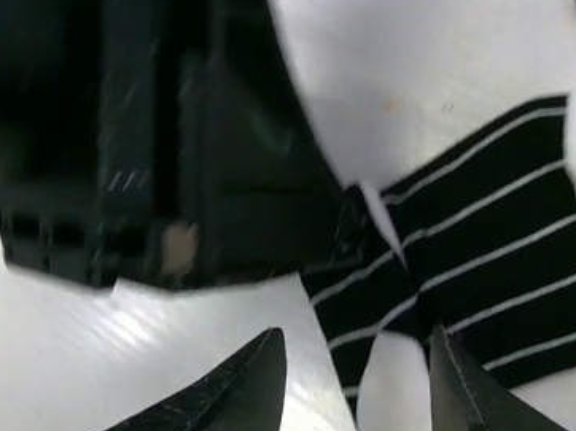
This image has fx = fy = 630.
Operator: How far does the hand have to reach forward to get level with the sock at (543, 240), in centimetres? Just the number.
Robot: 5.4
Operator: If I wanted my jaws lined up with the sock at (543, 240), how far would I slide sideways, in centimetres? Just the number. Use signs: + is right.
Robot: +5.8
